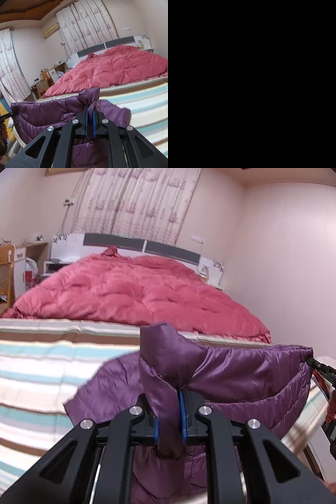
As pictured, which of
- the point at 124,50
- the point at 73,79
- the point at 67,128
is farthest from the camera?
the point at 124,50

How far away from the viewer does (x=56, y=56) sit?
9.373 feet

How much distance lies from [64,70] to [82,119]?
3.082 m

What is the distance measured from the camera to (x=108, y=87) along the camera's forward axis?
2.024ft

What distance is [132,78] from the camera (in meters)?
0.569

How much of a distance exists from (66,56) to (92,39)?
1139 mm

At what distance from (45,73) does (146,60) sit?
96.63 inches

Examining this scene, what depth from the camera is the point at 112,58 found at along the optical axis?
121.4 centimetres

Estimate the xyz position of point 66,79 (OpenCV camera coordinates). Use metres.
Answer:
(-0.259, -0.069, 1.136)

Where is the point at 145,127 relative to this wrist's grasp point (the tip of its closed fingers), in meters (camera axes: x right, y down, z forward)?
(0.204, 0.114, 0.056)

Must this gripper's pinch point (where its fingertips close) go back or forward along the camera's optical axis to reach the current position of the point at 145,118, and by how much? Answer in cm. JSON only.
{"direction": "forward", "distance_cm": 8.7}

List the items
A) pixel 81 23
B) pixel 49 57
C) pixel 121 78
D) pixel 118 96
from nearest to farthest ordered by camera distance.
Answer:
pixel 118 96 → pixel 121 78 → pixel 81 23 → pixel 49 57

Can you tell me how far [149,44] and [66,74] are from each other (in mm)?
2423

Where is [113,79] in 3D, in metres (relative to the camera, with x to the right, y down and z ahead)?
(0.250, -0.042, 0.635)

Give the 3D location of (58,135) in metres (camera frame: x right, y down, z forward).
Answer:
(-0.026, 0.050, 0.062)

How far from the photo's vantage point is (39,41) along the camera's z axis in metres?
2.341

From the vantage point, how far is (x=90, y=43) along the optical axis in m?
2.227

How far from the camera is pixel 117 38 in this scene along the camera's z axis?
1901mm

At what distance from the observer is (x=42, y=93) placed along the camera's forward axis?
67.78 inches

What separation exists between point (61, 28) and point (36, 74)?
1.767m

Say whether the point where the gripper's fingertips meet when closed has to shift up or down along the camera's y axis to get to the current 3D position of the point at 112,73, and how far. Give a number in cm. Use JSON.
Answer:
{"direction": "up", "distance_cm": 13.8}

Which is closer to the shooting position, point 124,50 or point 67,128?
point 67,128

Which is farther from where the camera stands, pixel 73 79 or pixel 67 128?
pixel 73 79

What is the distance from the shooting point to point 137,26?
147.4 centimetres

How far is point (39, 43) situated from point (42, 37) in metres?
0.361

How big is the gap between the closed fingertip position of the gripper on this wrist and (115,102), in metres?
0.287

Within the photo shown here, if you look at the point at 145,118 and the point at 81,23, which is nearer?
the point at 145,118
